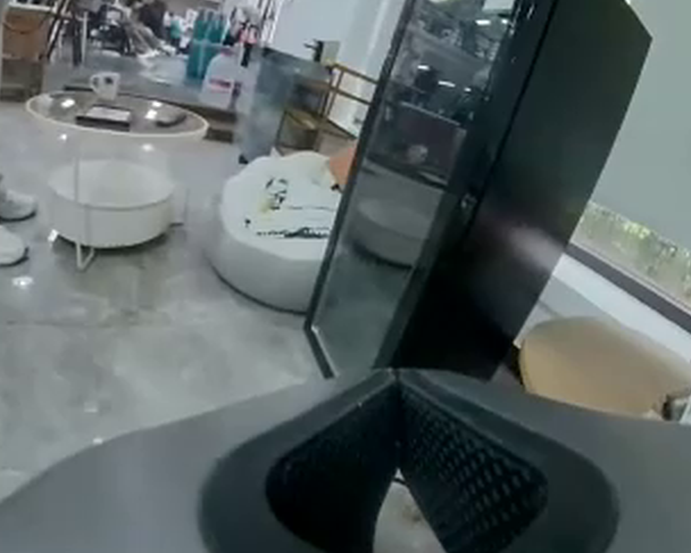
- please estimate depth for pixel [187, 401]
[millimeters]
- 768 mm.
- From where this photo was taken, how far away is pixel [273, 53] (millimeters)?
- 1914 mm.
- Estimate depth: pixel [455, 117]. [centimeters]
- 48.0 cm.
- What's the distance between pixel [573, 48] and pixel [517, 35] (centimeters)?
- 12.0 cm.
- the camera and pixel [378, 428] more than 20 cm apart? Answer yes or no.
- No.
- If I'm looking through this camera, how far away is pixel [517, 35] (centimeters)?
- 35.9 cm.
